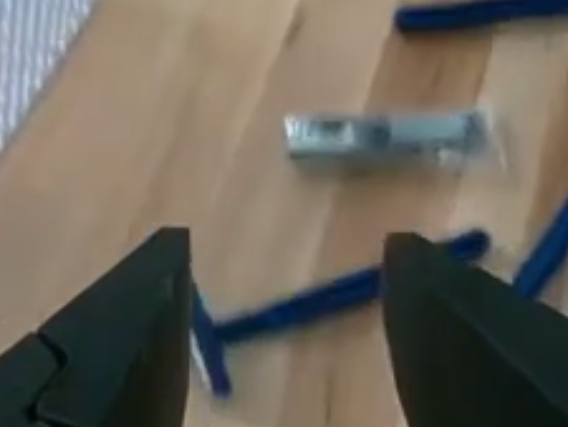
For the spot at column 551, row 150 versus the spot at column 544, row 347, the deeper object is the spot at column 551, row 150.
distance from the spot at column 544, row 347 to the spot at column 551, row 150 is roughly 0.27 m
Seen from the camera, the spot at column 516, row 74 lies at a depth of 0.35 m.
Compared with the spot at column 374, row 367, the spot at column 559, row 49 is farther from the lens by 0.06 m.
